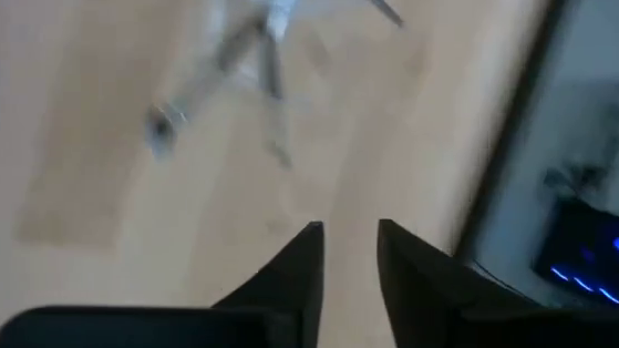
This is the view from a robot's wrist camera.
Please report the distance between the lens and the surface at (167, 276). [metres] 0.236 metres
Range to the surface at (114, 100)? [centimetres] 19.7 centimetres
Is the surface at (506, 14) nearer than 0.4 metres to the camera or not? yes
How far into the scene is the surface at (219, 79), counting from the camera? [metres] 0.219 metres
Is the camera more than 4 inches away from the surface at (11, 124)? yes
